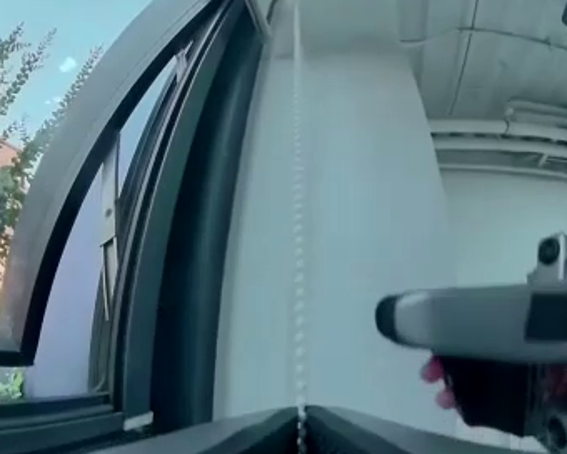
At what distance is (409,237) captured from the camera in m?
0.226

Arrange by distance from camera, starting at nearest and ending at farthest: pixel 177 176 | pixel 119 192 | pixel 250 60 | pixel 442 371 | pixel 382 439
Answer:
pixel 382 439 < pixel 442 371 < pixel 177 176 < pixel 119 192 < pixel 250 60

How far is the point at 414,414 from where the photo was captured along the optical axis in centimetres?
15.5

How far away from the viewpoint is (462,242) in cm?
156.8

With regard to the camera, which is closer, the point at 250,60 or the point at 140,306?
the point at 140,306

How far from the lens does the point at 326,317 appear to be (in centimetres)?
21.4

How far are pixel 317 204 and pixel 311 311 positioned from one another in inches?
4.45

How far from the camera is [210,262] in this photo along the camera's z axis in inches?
9.86

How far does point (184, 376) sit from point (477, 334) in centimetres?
22.9

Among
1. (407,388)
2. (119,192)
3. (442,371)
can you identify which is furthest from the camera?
(119,192)

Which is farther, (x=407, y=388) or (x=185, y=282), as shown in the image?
(x=185, y=282)

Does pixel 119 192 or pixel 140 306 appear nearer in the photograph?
pixel 140 306

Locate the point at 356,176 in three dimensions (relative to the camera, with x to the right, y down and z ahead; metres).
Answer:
(0.078, -0.057, 0.272)

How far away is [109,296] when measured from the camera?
228mm

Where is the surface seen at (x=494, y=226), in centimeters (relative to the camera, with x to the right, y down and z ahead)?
(156.1, -8.1, 154.7)

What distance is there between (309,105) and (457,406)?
36.5cm

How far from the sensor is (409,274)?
0.693 ft

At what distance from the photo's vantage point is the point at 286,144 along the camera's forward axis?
32.3cm

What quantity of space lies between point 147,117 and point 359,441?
485 mm

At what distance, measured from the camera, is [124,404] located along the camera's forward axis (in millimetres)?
150

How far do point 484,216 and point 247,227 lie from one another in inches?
79.88

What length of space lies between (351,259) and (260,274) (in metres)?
0.093

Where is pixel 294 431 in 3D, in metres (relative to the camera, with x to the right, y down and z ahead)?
(0.004, 0.083, 0.081)
